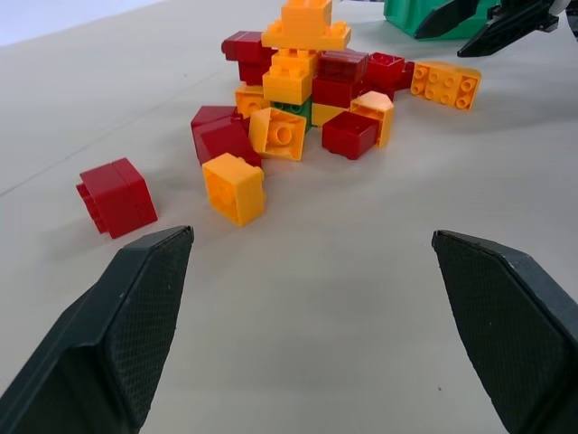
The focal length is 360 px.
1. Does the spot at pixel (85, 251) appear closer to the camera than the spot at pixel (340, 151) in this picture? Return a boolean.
True
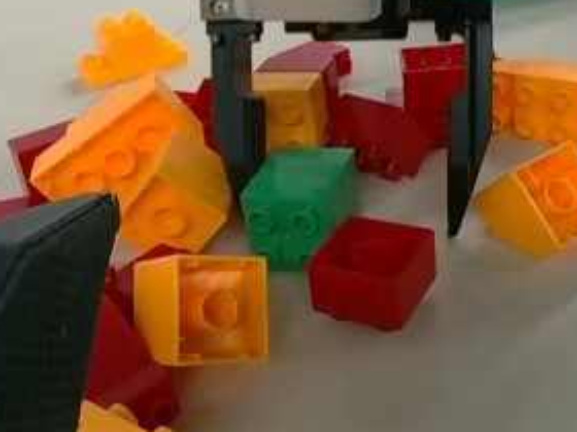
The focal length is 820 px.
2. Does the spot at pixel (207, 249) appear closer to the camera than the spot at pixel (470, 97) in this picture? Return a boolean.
False
